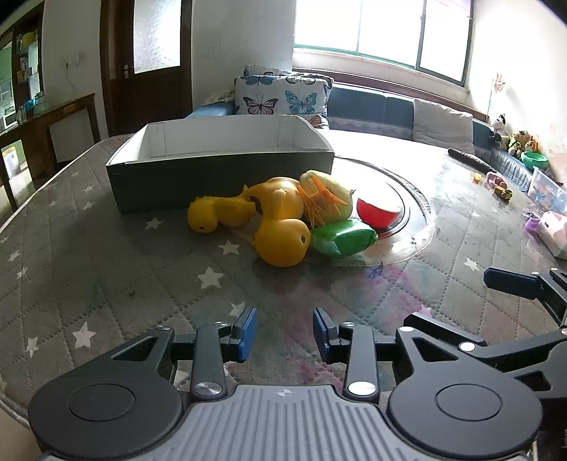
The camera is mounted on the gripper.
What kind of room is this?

A living room

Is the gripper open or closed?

Open

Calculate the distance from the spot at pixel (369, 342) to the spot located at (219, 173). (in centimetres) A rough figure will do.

25

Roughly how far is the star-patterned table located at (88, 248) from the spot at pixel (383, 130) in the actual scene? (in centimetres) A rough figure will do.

202

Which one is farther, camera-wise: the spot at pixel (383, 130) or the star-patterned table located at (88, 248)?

spot at pixel (383, 130)

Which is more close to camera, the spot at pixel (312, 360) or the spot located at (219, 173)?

spot at pixel (312, 360)

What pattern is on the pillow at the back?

The pillow has a butterfly pattern.

